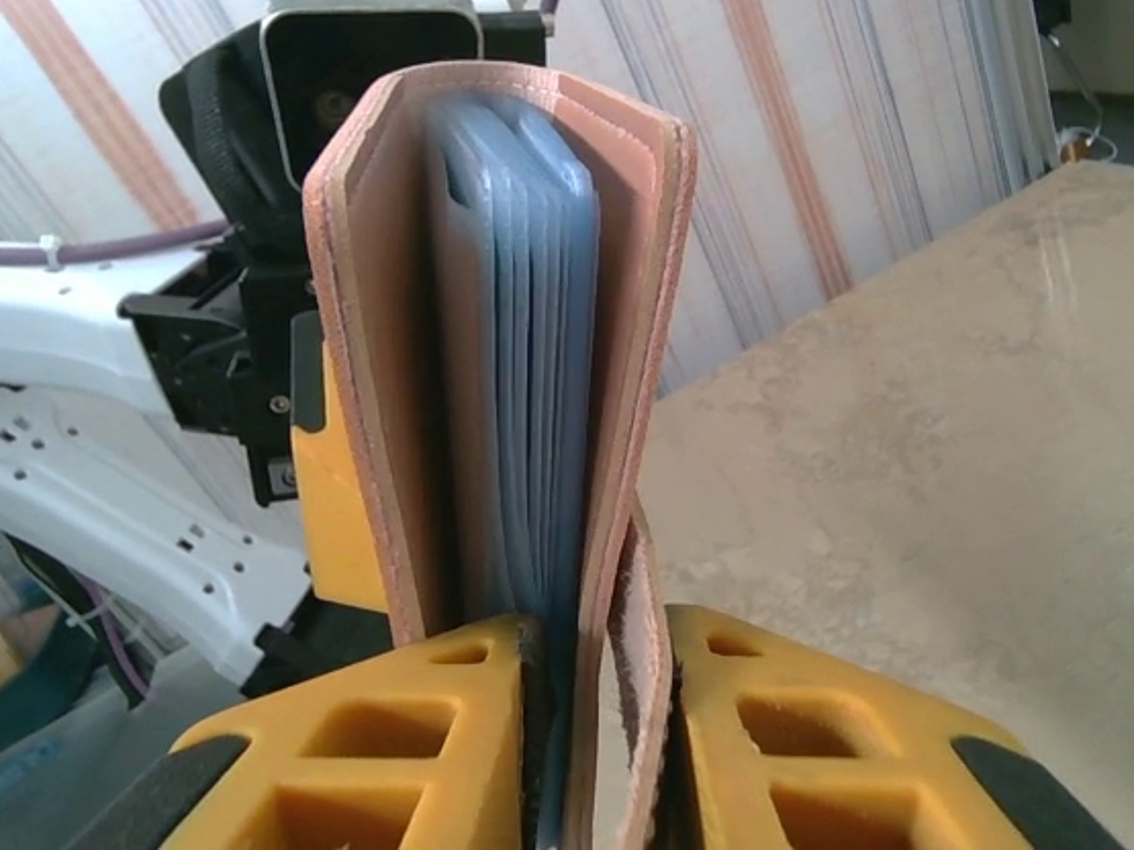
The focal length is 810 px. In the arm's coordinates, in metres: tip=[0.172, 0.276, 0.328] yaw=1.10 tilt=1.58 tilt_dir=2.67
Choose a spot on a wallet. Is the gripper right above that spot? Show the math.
Wallet: pixel (368, 215)
Spot straight below the gripper: (599, 645)
Gap right in the picture: about 0.000 m
Gap up in the picture: about 0.001 m
Picture right, in the arm's axes = (cos(yaw), sin(yaw)) = (cos(1.10), sin(1.10)) = (0.454, 0.891)
Picture up, in the arm's axes = (-sin(yaw), cos(yaw)) = (-0.891, 0.454)
Move = gap right * picture right + gap up * picture up = 0.000 * (0.454, 0.891) + 0.001 * (-0.891, 0.454) = (-0.001, 0.000) m
New position = tip + move = (0.172, 0.276) + (-0.001, 0.000) = (0.171, 0.276) m
Length of the move = sqrt((-0.001)^2 + 0.000^2) = 0.001 m
Lined up (within 0.02 m)? 0.001 < 0.02, so yes
